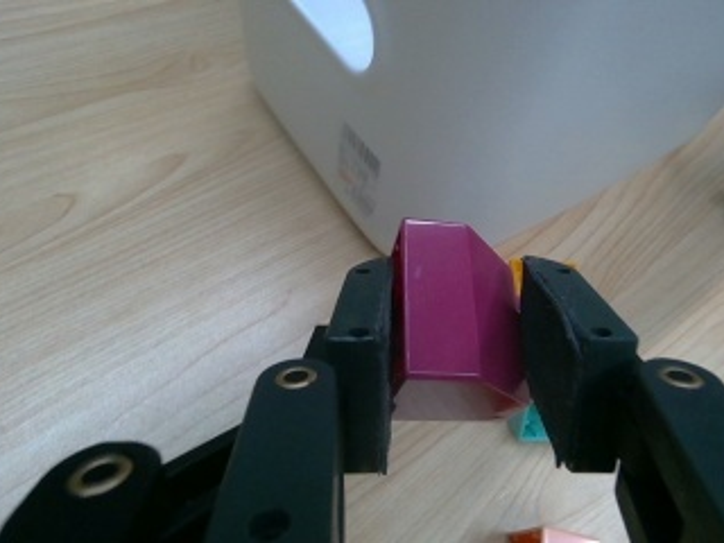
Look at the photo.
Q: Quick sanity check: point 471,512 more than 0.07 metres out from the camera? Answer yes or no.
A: yes
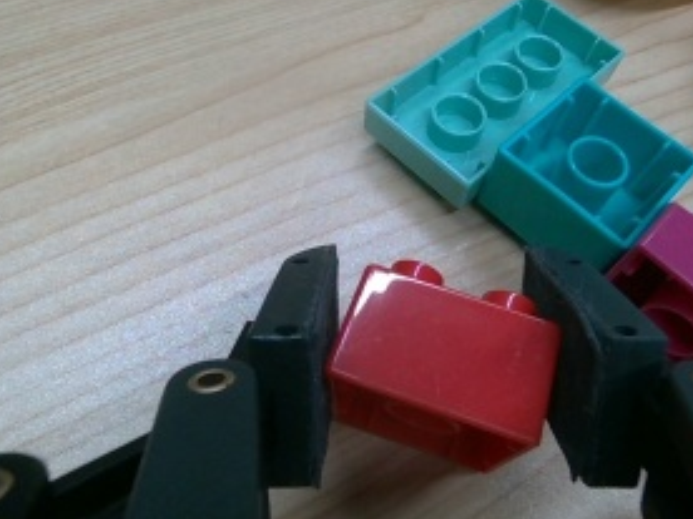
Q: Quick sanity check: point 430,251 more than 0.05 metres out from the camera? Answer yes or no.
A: yes
